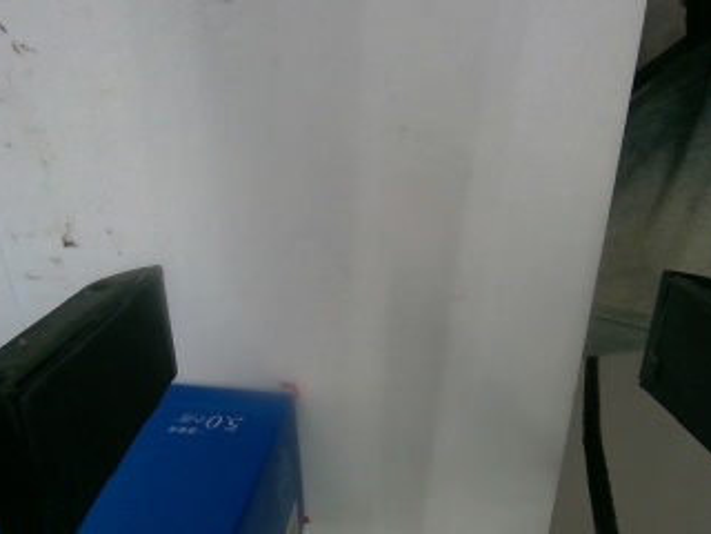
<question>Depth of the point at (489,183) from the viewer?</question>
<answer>It's about 20.5 centimetres away.</answer>
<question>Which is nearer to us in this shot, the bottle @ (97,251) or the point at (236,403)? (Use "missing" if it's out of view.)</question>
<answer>missing</answer>
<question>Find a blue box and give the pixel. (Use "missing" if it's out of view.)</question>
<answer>(209,461)</answer>
